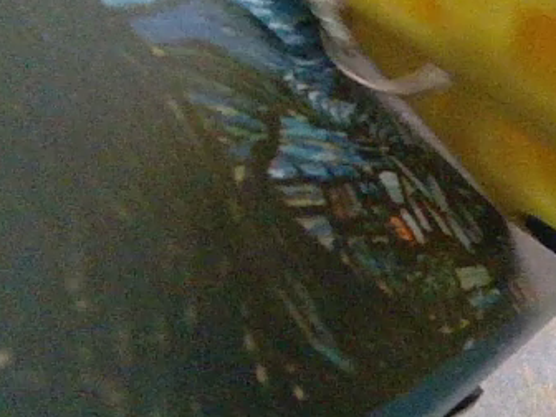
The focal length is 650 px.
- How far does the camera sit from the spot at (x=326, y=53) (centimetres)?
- It's roughly 7.0 cm from the lens.
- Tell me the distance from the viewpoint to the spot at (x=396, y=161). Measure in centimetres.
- Estimated at 7.1 cm.
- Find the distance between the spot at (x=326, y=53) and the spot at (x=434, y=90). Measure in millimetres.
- approx 12 mm
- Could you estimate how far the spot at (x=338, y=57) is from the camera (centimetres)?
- It's roughly 7.1 cm from the lens.
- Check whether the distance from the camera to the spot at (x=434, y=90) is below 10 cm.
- Yes.
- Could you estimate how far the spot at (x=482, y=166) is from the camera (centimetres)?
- About 7.2 cm.
